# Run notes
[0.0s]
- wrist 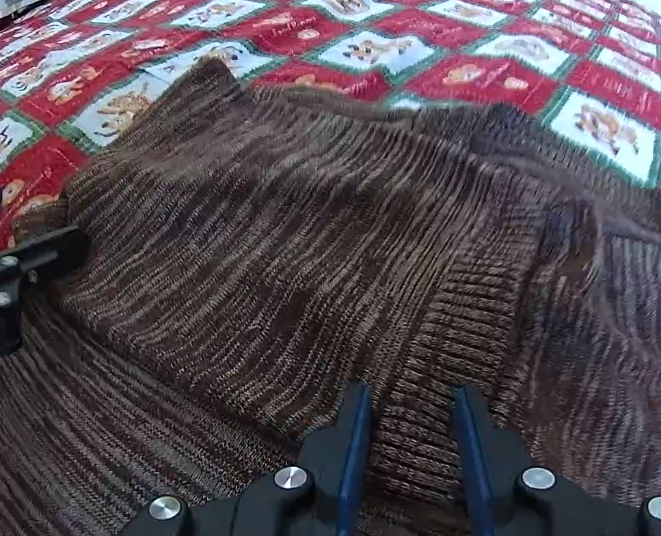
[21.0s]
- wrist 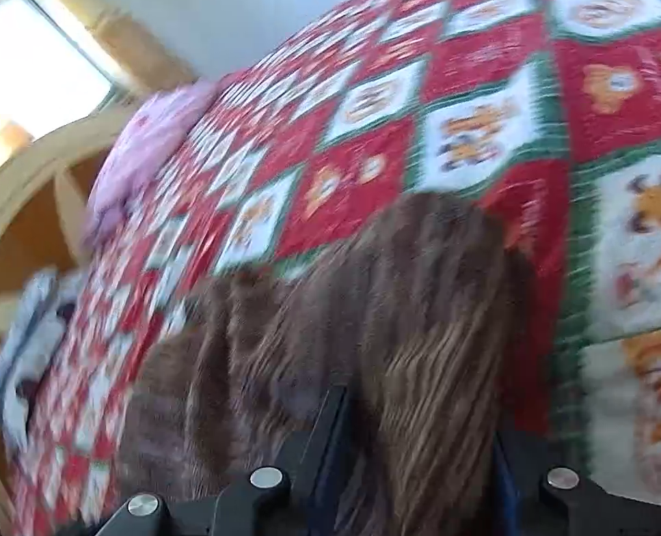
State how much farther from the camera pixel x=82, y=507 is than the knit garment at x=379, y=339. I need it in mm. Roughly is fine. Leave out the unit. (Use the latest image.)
198
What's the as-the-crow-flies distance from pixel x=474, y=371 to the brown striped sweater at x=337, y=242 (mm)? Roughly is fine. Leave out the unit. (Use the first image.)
69
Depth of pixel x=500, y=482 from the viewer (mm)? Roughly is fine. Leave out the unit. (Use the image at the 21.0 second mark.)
76
